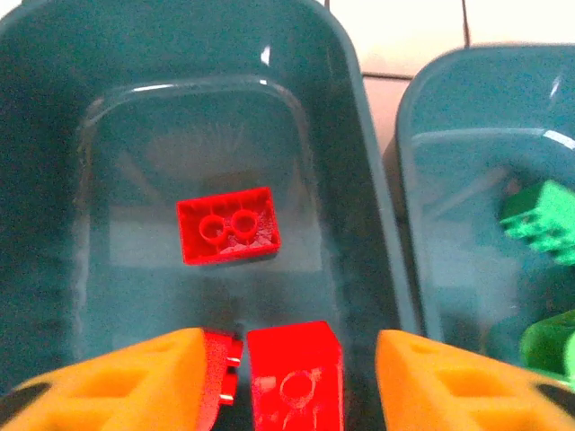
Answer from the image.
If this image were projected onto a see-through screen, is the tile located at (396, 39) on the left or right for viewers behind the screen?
left
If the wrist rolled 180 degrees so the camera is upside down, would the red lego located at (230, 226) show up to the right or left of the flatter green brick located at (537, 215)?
right
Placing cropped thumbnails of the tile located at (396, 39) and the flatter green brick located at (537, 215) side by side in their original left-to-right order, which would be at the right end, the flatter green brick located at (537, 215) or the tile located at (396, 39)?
the flatter green brick
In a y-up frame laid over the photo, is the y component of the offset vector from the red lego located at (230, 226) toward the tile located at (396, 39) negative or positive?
positive
